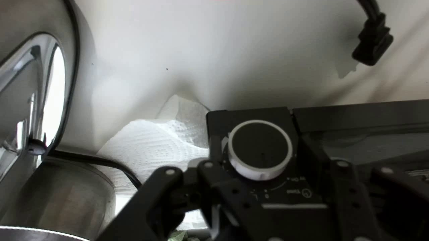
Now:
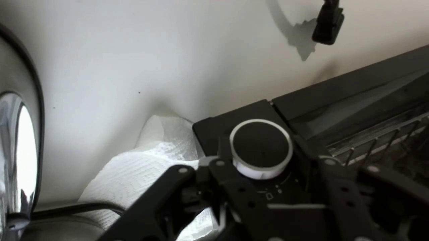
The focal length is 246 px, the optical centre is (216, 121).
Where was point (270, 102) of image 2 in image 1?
[290, 111]
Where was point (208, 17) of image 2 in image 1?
[244, 11]
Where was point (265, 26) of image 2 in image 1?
[303, 33]
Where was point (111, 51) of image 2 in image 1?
[148, 24]
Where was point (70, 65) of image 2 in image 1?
[111, 29]
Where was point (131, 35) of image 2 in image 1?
[168, 14]
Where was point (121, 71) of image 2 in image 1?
[154, 45]
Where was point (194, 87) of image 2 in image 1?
[219, 77]
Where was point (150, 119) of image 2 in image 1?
[172, 98]
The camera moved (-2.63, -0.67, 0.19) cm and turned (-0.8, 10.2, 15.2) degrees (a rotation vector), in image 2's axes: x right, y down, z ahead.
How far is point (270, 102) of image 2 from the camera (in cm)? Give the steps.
Match in image 1: (290, 111)
Lens distortion: small
Without the rotation = (290, 111) rotated by (0.8, -10.2, -15.2) degrees = (239, 95)
Disparity in x = 239 - 270 = -31 px
Pixels from centre = 239 - 216 = 23 px
Depth = (focal length * move right - pixels from centre * move ahead) / disparity = (246 * (-2.63) - 23 * 0.19) / (-31) = (-646.98 - 4.37) / (-31) = -651.35 / (-31) = 21.0 cm
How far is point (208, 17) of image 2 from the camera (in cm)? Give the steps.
Match in image 1: (244, 11)
Lens distortion: small
Without the rotation = (244, 11) rotated by (0.8, -10.2, -15.2) degrees = (170, 8)
Disparity in x = 170 - 208 = -38 px
Pixels from centre = 170 - 216 = -46 px
Depth = (focal length * move right - pixels from centre * move ahead) / disparity = (246 * (-2.63) - (-46) * 0.19) / (-38) = (-646.98 - (-8.74)) / (-38) = -638.24 / (-38) = 16.8 cm
